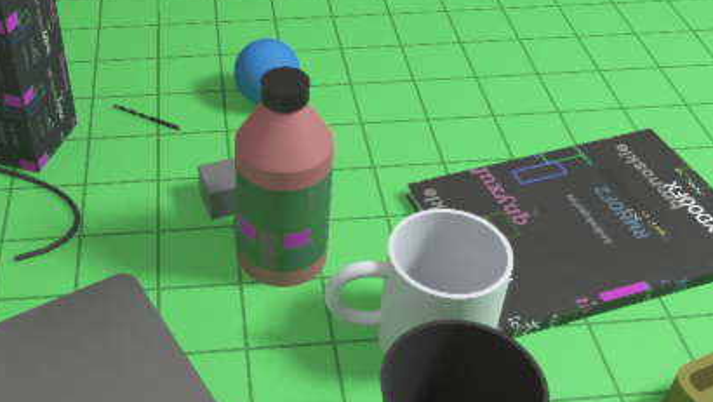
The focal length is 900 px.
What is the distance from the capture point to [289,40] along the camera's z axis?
844mm

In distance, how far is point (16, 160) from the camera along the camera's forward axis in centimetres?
68.1

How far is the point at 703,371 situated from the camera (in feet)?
1.83

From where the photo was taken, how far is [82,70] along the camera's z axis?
789 millimetres

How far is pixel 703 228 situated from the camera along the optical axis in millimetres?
672

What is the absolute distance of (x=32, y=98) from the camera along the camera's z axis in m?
0.65

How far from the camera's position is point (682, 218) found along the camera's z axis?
2.228 feet

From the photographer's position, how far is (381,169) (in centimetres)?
71.6

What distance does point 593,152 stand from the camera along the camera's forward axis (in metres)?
0.73
